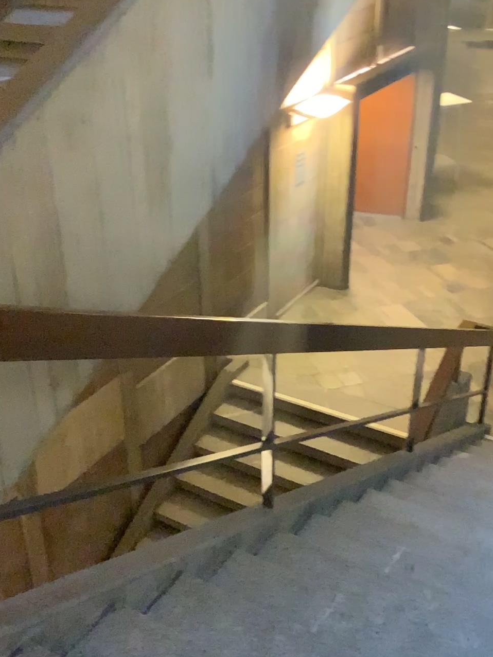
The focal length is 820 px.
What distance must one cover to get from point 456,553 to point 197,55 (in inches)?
90.1

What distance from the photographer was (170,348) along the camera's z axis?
2234 mm

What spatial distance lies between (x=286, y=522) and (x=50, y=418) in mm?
1437

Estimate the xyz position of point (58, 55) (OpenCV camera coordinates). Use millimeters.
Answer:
(-453, -658, 1958)

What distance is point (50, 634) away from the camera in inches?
79.3

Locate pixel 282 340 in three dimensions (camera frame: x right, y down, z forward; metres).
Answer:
(0.12, 0.04, 2.78)

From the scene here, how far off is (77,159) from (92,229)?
7.9 inches

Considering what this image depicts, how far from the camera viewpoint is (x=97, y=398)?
2313mm

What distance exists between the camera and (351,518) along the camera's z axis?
12.1 feet

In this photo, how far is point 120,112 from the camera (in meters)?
2.16

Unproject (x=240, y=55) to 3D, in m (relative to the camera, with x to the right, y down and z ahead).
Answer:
(-0.02, -0.87, 2.63)

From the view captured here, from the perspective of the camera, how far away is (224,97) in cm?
261

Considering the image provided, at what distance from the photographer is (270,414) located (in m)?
3.59

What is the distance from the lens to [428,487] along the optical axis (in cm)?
443

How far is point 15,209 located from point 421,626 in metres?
1.85

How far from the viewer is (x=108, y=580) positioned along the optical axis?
2.28m
